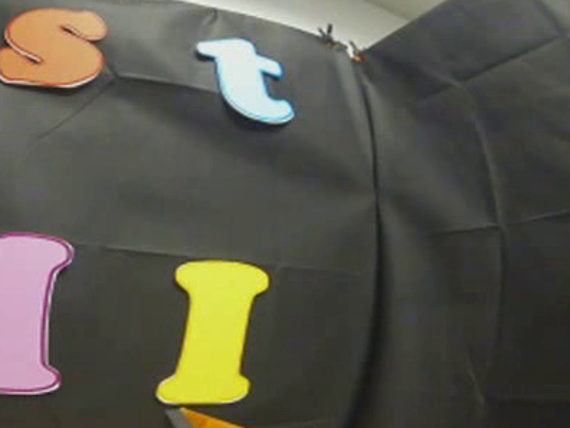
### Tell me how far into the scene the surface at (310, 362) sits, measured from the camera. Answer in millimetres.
835

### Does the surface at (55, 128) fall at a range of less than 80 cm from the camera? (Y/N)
Y

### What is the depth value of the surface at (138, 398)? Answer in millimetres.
615

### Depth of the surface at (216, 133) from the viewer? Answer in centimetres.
78

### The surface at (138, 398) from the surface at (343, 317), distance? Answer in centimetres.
47

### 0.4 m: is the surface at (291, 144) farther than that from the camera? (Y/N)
Y

